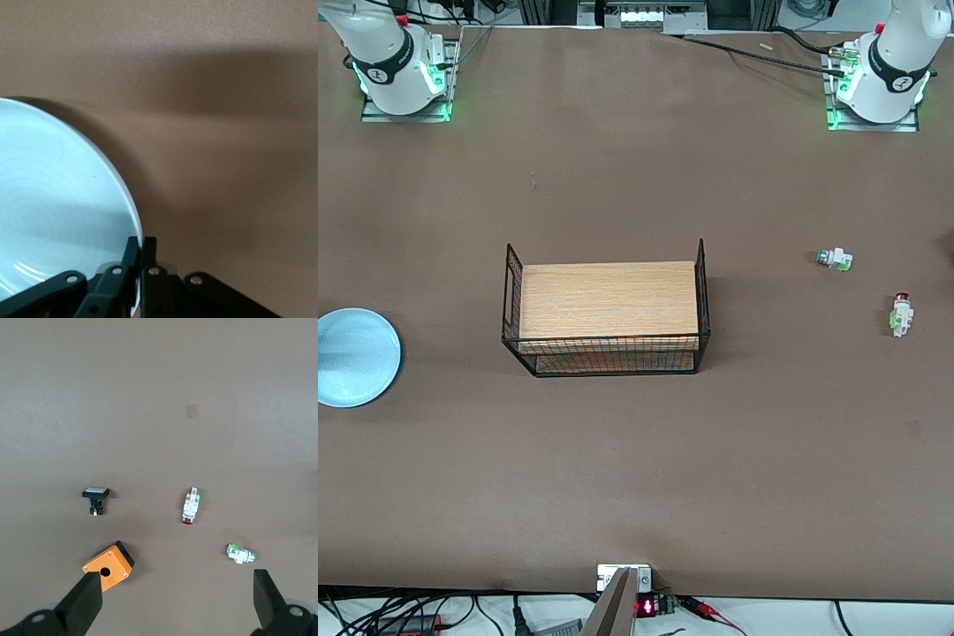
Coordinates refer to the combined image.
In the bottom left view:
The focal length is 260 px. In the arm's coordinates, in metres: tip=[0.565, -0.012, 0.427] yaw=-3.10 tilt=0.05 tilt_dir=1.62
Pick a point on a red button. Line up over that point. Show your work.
Red button: pixel (191, 506)
Spot straight below the gripper: (191, 479)
Offset right in the picture ≈ 0.001 m
Offset up in the picture ≈ -0.055 m
Picture right, in the arm's axes = (cos(yaw), sin(yaw)) = (cos(-3.10), sin(-3.10)) = (-0.999, -0.042)
Picture up, in the arm's axes = (-sin(yaw), cos(yaw)) = (0.042, -0.999)
Move = offset right × picture right + offset up × picture up = 0.001 × (-0.999, -0.042) + (-0.055) × (0.042, -0.999) = (-0.003, 0.055) m
New position = tip + move = (0.565, -0.012) + (-0.003, 0.055) = (0.562, 0.043) m
Length of the move = √((-0.003)² + 0.055²) = 0.055 m
Lined up to begin with (within 0.02 m)? 0.055 ≥ 0.02, so no
